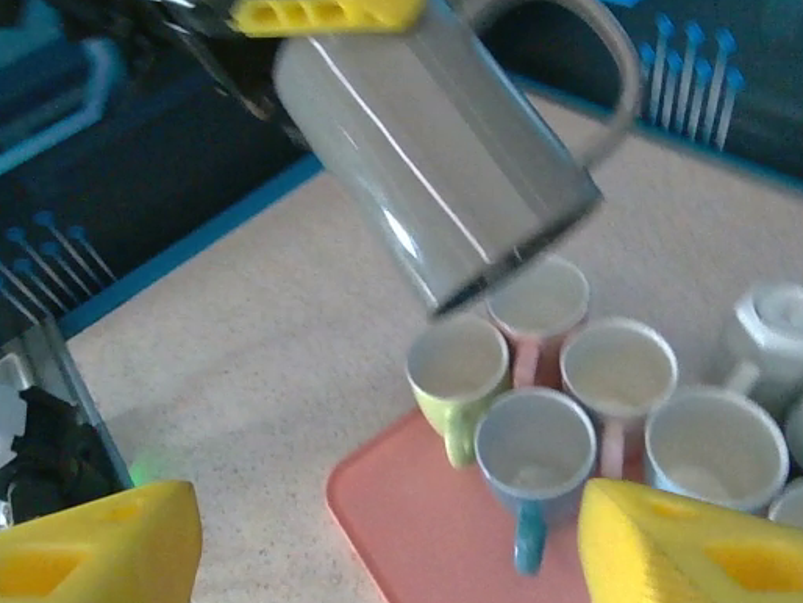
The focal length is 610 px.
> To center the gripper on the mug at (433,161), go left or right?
That's right.
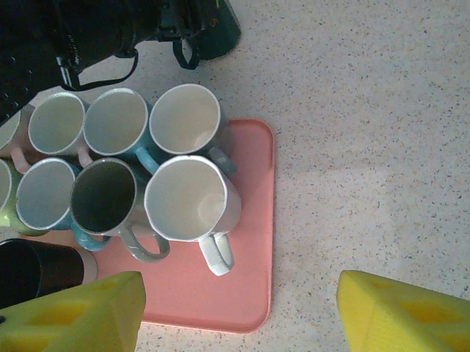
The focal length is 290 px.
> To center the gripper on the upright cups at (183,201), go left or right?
That's left.
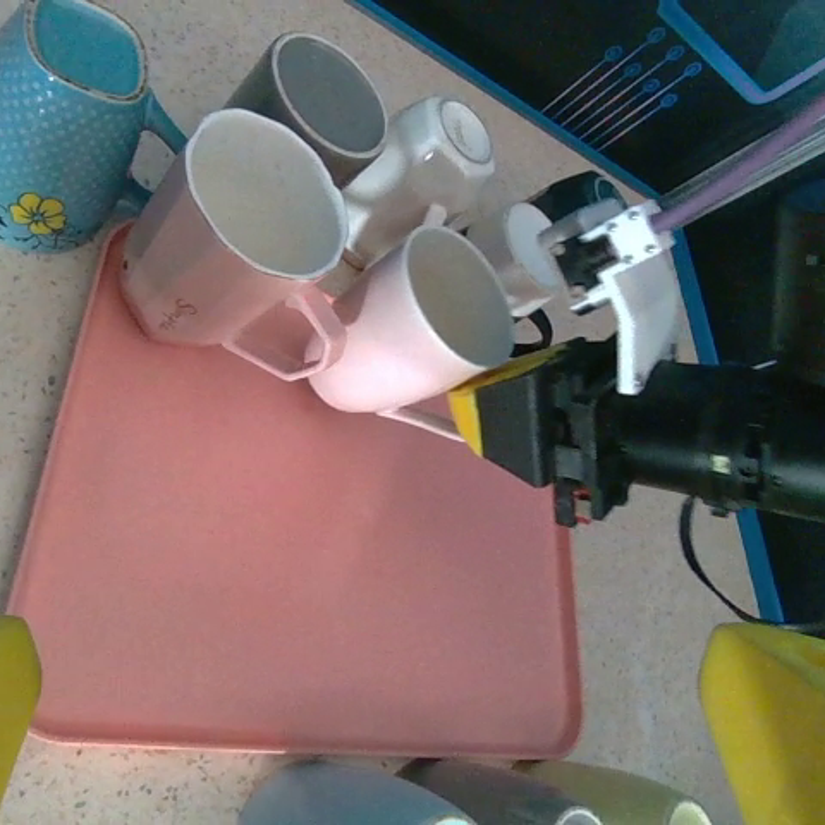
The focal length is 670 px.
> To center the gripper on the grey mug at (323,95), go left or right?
That's left.
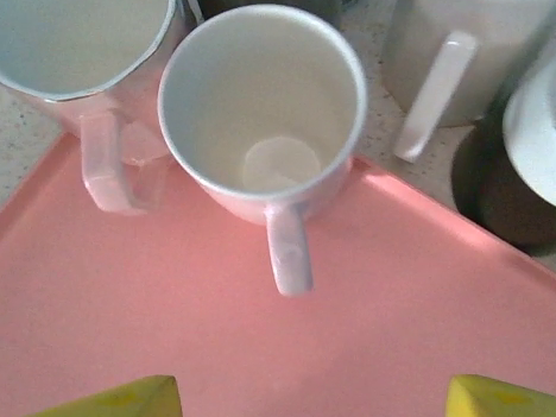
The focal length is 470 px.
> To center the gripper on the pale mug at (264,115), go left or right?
That's left.
